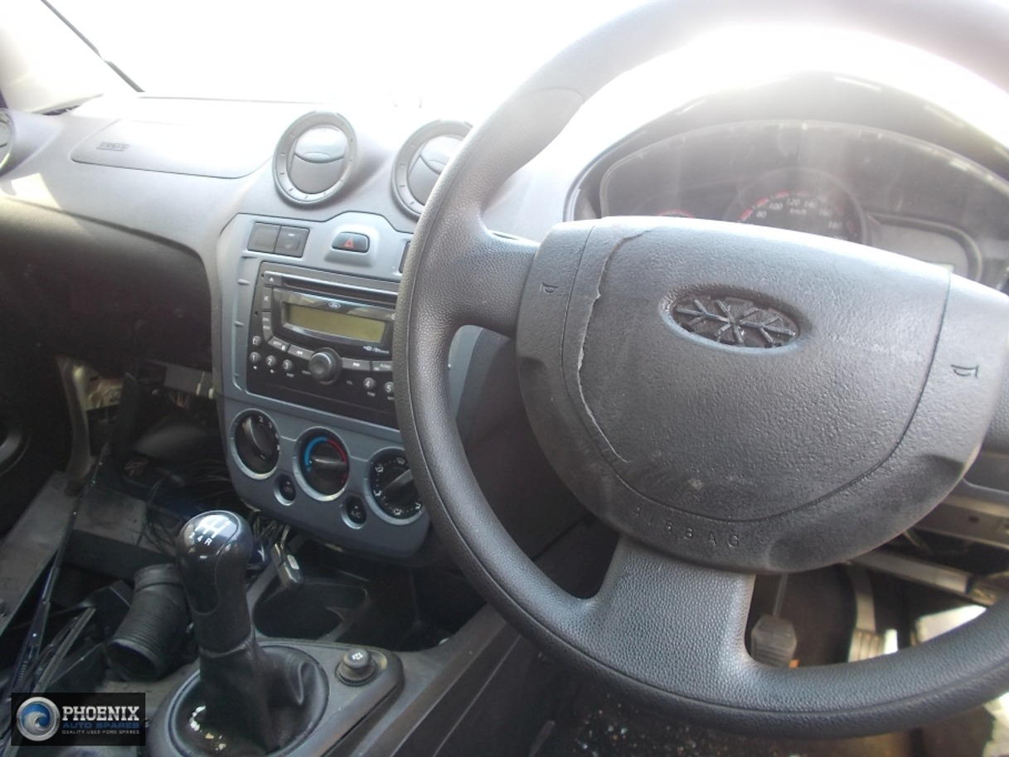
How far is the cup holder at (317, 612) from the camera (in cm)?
70.8
